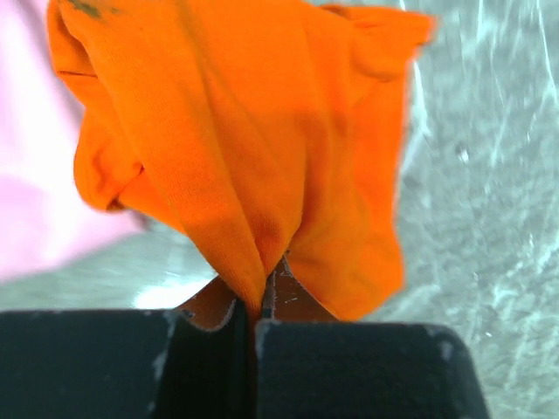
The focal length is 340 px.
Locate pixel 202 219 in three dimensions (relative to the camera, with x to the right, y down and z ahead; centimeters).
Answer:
(-2.4, 0.2, 10.6)

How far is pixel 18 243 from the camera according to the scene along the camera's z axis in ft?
0.706

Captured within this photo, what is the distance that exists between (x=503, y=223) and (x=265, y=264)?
0.254 metres

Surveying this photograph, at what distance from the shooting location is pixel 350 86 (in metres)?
0.217

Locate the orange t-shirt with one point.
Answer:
[244, 131]

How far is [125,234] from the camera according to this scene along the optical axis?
230 mm

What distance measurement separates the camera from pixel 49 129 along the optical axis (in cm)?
20.3

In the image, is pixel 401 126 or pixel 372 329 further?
pixel 401 126

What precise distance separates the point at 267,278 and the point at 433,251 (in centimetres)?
21.8

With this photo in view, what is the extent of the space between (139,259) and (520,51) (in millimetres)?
331

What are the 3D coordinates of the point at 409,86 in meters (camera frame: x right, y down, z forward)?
(0.099, -0.094, 0.256)

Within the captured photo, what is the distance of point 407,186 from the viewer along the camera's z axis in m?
0.267

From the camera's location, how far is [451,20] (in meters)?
0.252

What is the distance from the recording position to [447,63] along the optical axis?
0.256 m

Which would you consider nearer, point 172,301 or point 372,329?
point 372,329

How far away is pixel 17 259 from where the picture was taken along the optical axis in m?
0.218

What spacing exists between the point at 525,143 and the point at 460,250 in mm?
100

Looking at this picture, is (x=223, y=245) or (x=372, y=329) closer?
(x=372, y=329)
